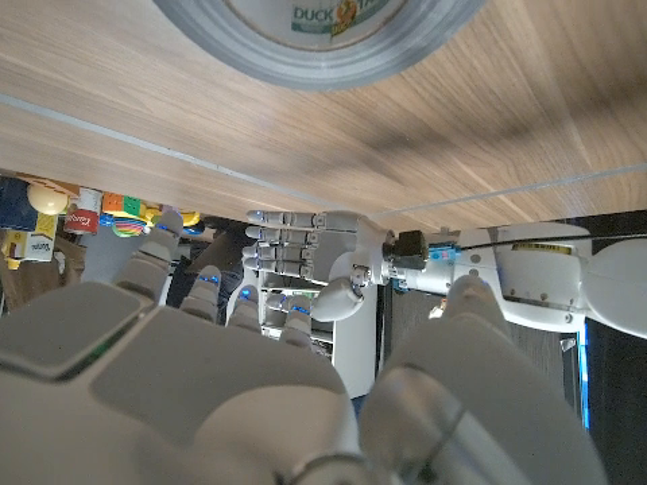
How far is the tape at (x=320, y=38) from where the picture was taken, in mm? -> 147 mm
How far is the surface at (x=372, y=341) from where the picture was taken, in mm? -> 2205 mm
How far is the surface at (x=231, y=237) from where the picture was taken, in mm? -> 981 mm
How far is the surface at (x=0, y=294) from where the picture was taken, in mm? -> 1435 mm
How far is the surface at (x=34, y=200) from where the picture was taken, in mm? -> 634 mm
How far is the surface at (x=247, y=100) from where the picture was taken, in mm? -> 270 mm
